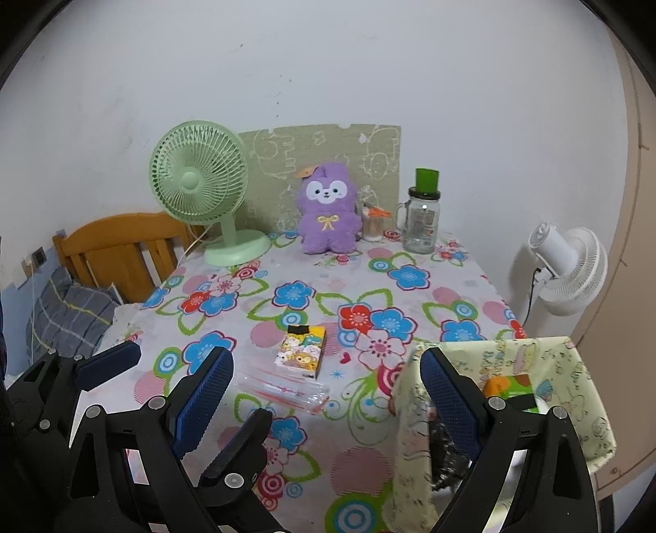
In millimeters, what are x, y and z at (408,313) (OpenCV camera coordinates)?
(128, 51, 378)

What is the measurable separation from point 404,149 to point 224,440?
0.669m

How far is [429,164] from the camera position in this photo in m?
0.558

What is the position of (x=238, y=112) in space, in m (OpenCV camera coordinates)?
(-0.221, -0.425, 0.506)

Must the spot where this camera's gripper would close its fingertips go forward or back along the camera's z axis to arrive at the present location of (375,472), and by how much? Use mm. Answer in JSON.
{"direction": "forward", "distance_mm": 57}

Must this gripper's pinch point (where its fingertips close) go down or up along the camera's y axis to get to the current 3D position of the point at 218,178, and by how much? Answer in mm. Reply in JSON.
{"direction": "up", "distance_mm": 220}

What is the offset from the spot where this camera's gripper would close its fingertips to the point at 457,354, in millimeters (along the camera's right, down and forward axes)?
(114, 28, 64)

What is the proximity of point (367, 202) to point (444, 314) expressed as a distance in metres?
0.375

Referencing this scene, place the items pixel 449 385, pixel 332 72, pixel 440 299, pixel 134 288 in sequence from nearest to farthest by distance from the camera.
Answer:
1. pixel 449 385
2. pixel 440 299
3. pixel 332 72
4. pixel 134 288

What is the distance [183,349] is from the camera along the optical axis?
1.072 feet

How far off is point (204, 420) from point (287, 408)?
19.8 cm

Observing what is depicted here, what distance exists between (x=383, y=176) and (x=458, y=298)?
36.1cm

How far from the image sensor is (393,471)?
0.184 metres

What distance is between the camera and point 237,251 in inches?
21.54

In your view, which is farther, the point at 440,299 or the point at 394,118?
the point at 394,118

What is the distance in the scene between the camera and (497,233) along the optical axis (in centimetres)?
63.6

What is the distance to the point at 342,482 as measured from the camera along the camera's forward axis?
0.180m

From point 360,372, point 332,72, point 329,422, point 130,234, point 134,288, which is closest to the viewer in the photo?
point 329,422

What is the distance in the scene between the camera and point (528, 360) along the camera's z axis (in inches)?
7.39

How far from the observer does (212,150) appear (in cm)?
36.8

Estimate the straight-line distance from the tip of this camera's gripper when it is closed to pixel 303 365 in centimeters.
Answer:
16.2

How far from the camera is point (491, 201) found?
586 mm

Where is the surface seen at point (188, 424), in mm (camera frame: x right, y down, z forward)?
(-46, 48, 66)

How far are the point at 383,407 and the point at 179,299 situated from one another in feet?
1.345

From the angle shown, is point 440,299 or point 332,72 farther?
point 332,72

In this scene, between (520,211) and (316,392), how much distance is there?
765 mm

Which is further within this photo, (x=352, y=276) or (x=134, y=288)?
(x=134, y=288)
